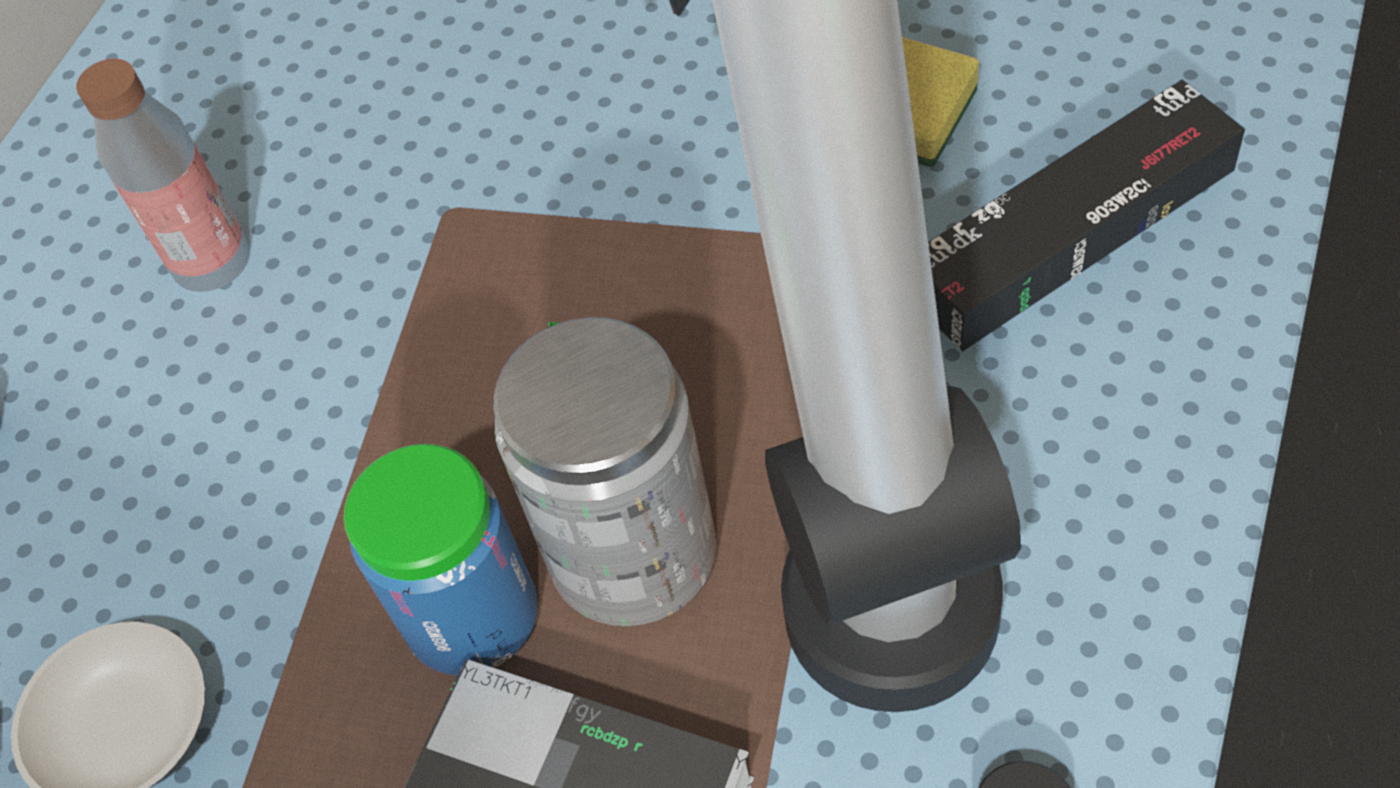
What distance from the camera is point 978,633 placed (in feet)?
2.359

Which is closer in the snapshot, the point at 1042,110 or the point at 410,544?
the point at 410,544

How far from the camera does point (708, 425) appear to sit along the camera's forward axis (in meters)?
0.834

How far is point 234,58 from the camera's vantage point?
1.020 metres

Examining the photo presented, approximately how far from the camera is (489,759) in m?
0.713

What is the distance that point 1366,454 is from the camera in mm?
1561

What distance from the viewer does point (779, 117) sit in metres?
0.523

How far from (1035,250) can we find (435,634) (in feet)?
1.174

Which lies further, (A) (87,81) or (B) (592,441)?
(A) (87,81)

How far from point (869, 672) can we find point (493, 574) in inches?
6.75

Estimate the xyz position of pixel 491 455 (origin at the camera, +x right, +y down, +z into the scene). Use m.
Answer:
(-0.108, 0.032, 0.839)

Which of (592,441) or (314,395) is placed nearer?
(592,441)

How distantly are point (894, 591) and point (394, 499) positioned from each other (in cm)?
21.7

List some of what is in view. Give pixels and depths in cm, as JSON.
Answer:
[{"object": "bottle", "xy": [162, 178], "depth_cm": 84.2}, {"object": "jar", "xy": [441, 557], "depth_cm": 68.0}]

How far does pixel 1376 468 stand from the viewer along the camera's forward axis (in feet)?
5.091

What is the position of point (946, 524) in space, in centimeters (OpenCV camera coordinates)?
(9.8, 5.2, 64.1)

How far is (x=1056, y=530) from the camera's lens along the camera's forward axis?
0.782 meters

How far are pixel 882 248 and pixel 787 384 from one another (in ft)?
0.952
